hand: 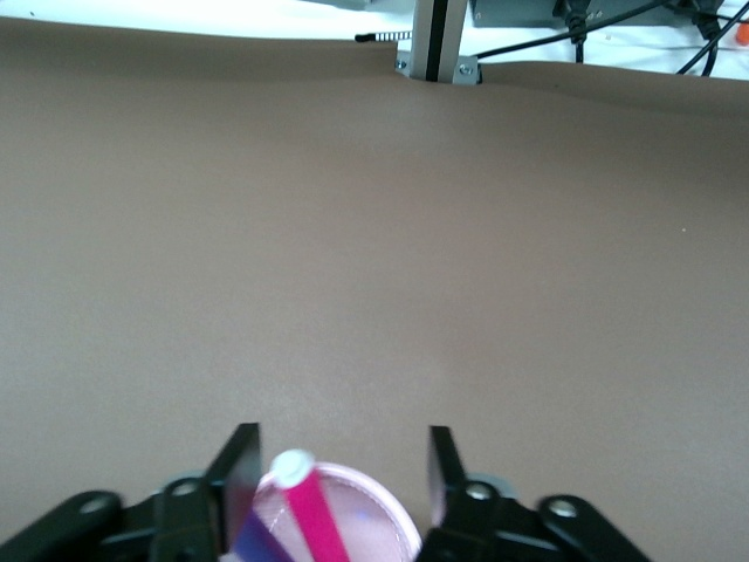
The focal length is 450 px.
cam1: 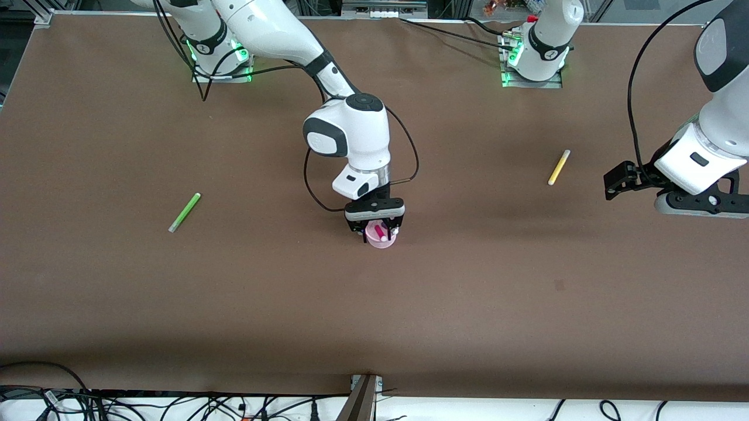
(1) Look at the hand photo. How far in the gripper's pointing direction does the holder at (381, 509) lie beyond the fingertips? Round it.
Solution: 2 centimeters
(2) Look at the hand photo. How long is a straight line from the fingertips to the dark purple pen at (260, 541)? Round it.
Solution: 6 centimeters
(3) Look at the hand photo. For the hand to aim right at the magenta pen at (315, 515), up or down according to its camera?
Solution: down
